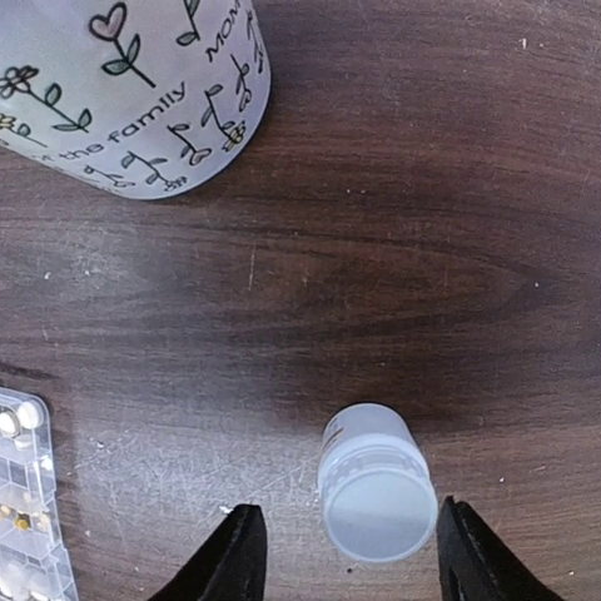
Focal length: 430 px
- Which way should the end effector shift to line up with the pill box at pixel (x=15, y=450), left or right?
A. right
B. left
- B.
- Along the gripper's pointing direction, would the pill box at pixel (x=15, y=450) lie beyond a 0.09 m advance?
A. Yes
B. No
- B.
